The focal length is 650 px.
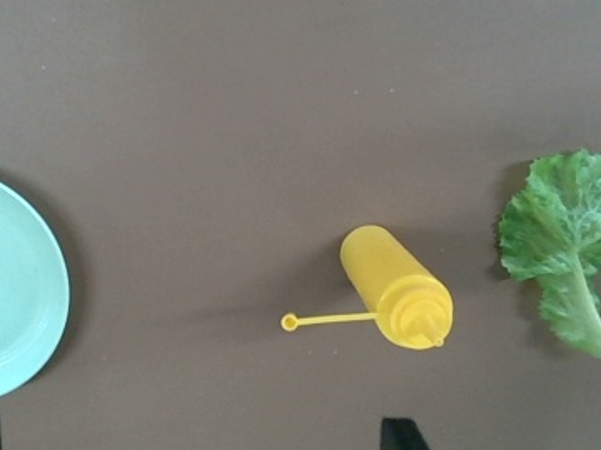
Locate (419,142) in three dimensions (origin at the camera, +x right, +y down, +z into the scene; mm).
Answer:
(94, -66, 525)

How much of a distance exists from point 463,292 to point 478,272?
21 mm

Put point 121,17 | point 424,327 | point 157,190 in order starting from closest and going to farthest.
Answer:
1. point 424,327
2. point 121,17
3. point 157,190

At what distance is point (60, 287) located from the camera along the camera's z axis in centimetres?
50.3

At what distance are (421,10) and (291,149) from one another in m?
0.146

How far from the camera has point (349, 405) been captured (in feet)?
1.880

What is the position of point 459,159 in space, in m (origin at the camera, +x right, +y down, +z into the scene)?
(0.127, -0.054, 0.532)

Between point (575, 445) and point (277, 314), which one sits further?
point (575, 445)

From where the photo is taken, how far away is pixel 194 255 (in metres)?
0.527

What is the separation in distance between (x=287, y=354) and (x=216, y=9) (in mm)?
289

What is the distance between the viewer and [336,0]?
492mm

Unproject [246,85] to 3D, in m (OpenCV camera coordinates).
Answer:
(-0.043, -0.109, 0.499)

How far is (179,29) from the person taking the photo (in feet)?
1.587

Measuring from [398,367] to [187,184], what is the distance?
0.239 m

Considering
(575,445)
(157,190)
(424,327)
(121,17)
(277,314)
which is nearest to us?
(424,327)

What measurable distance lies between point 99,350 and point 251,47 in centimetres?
28.2

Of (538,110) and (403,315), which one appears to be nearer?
(403,315)

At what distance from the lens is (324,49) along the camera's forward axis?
499 millimetres

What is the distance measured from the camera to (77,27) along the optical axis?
0.475 metres

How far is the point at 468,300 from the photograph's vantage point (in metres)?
0.562

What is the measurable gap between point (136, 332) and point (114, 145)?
0.158 meters

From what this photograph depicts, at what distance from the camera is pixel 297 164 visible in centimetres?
51.8
